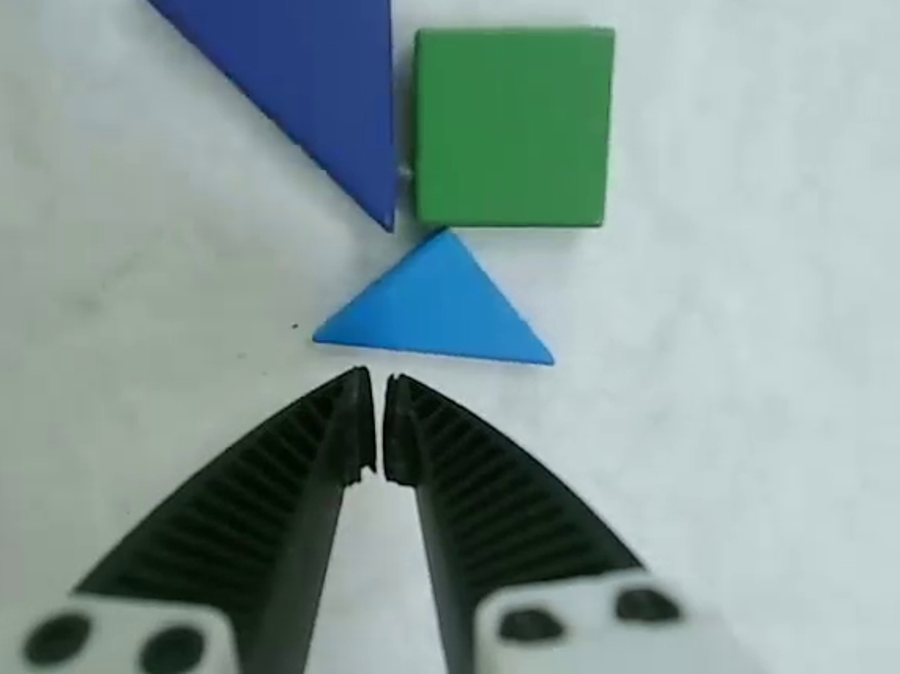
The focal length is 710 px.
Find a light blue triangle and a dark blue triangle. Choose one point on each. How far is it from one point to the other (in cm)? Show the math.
Light blue triangle: pixel (434, 314), depth ≈ 13.8 cm
Dark blue triangle: pixel (293, 60), depth ≈ 13.1 cm
Difference across the image ≈ 5.4 cm
Depth difference = 13.8 − 13.1 = 0.7 cm
Straight-line distance = √(difference across the image² + depth difference²) = √(5.4² + 0.7²) = 5.4 cm
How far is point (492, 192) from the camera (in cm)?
13.2
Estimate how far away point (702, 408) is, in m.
0.15
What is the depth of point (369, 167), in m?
0.13
